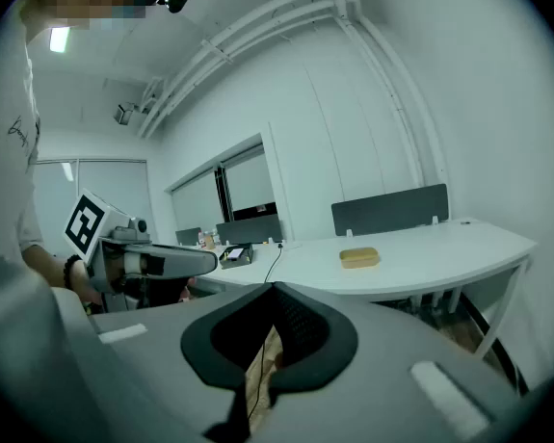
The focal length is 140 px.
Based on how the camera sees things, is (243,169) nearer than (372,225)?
No

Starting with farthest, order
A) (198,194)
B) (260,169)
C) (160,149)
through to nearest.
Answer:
1. (160,149)
2. (198,194)
3. (260,169)

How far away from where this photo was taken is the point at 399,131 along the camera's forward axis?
729mm

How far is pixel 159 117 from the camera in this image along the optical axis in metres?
1.555

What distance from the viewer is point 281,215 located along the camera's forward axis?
4.081 feet

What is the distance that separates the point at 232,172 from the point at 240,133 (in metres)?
0.496

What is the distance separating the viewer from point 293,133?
1091 mm

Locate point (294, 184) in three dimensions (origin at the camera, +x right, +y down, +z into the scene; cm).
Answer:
(14.5, -30.7, 117.5)

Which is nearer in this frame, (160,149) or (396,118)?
(396,118)

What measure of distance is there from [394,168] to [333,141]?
0.487 m

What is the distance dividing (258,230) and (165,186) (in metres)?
2.148

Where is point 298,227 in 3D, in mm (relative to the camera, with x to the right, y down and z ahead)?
(180, 54, 1227)

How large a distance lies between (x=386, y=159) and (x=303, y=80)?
978 millimetres

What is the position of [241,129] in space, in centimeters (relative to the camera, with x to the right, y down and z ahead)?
(-36.3, -93.9, 129.7)

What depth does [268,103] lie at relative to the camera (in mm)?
1123

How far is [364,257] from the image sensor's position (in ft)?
2.081

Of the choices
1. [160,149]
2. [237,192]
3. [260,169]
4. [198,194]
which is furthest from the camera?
[160,149]

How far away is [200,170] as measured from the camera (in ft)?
5.853

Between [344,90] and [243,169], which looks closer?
[344,90]

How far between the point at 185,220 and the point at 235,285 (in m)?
2.033

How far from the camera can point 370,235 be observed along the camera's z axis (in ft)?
2.868

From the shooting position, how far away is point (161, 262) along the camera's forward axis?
124 mm

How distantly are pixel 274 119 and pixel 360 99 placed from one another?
747 mm
